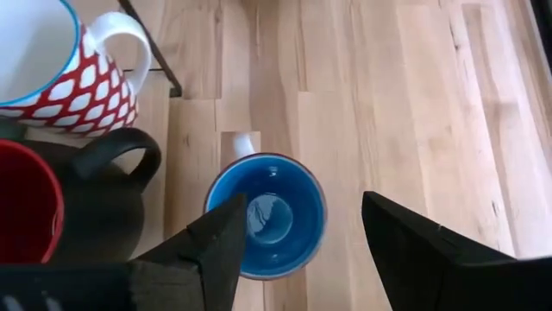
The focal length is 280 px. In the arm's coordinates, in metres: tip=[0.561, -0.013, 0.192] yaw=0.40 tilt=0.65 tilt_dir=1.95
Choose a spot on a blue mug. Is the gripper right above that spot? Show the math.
Blue mug: at (267, 215)
Going straight down, the gripper lands at: (290, 226)
Gap right in the image ≈ -0.023 m
Gap up in the image ≈ 0.011 m
Image right, in the arm's axes = (cos(yaw), sin(yaw)) = (cos(0.40), sin(0.40)) = (0.921, 0.389)
Image up, in the arm's axes = (-sin(yaw), cos(yaw)) = (-0.389, 0.921)
Move = gap right * image right + gap up * image up = -0.023 * (0.921, 0.389) + 0.011 * (-0.389, 0.921) = (-0.025, 0.001) m
New position = tip + move = (0.561, -0.013) + (-0.025, 0.001) = (0.536, -0.012) m
Length of the move = sqrt((-0.025)^2 + 0.001^2) = 0.025 m
Lined up (within 0.02 m)? 0.025 >= 0.02, so no
